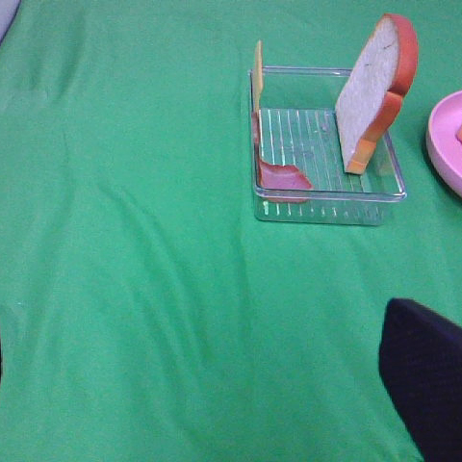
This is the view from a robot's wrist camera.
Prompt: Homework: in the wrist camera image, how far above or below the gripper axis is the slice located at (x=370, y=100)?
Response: up 0.8 centimetres

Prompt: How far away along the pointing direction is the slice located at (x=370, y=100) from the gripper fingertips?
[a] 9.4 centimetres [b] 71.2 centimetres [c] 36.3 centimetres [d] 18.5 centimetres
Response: c

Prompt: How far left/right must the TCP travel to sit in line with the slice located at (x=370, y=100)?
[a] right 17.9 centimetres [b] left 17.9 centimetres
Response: a

